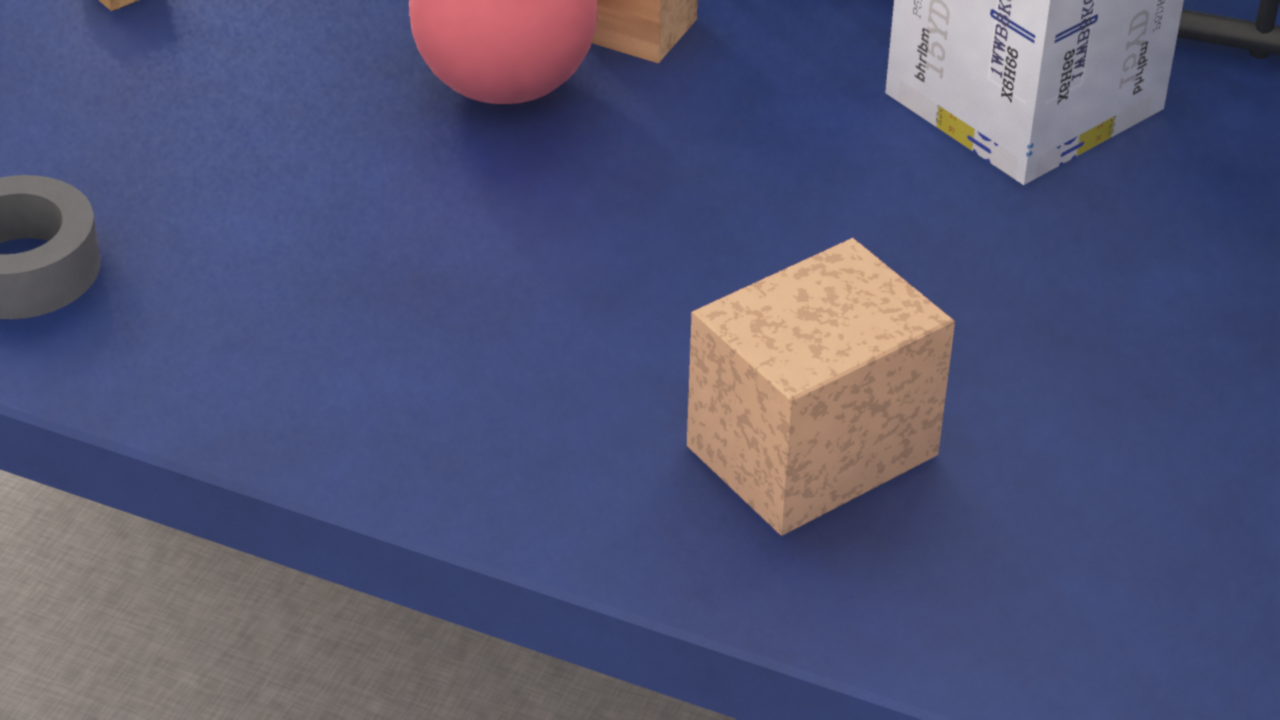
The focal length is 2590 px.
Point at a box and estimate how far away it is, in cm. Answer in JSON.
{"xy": [817, 384], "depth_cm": 73.9}
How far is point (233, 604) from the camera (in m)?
1.860
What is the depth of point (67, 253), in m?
0.836
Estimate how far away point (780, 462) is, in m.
0.754
